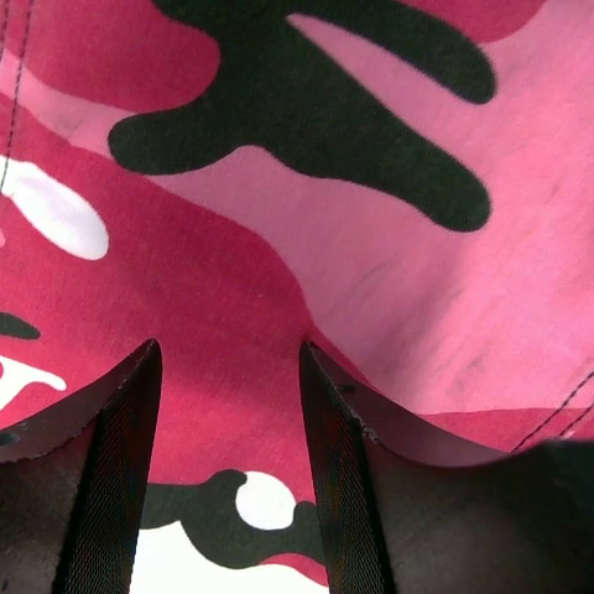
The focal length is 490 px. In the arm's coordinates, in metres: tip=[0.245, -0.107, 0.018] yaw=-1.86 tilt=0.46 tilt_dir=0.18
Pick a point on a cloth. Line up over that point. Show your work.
Cloth: at (387, 182)
Going straight down, the gripper lands at: (227, 354)
Gap right in the picture ≈ 0.040 m
Gap up in the picture ≈ 0.056 m
Picture right, in the arm's axes = (cos(yaw), sin(yaw)) = (cos(-1.86), sin(-1.86)) = (-0.285, -0.958)
Picture up, in the arm's axes = (-sin(yaw), cos(yaw)) = (0.958, -0.285)
Move = gap right * picture right + gap up * picture up = 0.040 * (-0.285, -0.958) + 0.056 * (0.958, -0.285) = (0.042, -0.054) m
Target = tip + move = (0.245, -0.107) + (0.042, -0.054) = (0.287, -0.161) m
Distance to move = sqrt(0.042^2 + (-0.054)^2) = 0.068 m
Already lined up (within 0.02 m)? 0.068 >= 0.02, so no
